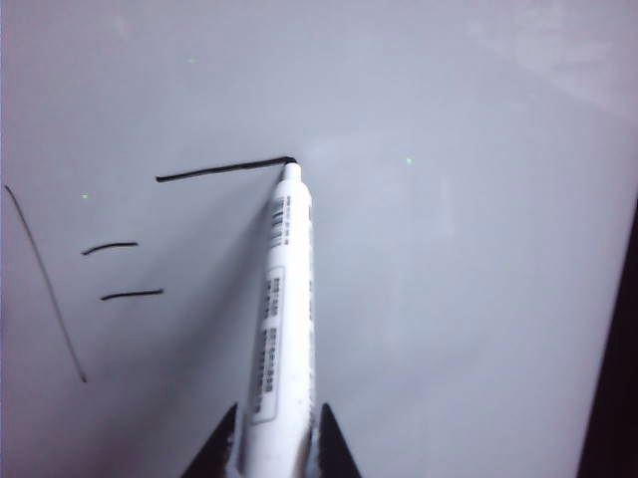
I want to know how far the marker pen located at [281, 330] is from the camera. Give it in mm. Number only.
112
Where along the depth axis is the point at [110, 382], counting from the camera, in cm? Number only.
27.2
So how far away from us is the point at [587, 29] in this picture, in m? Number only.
0.142
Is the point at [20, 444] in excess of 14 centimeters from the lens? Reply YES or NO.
YES
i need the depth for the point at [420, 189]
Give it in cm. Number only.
17.8
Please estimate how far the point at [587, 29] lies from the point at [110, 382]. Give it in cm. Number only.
29.1
